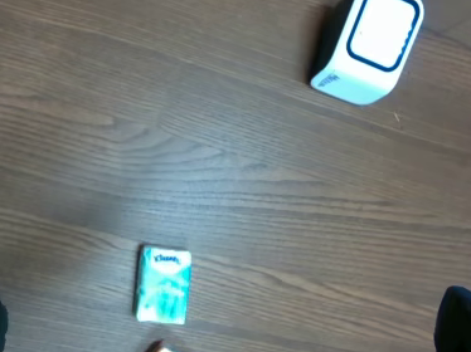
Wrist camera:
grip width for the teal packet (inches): 2
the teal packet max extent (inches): 3
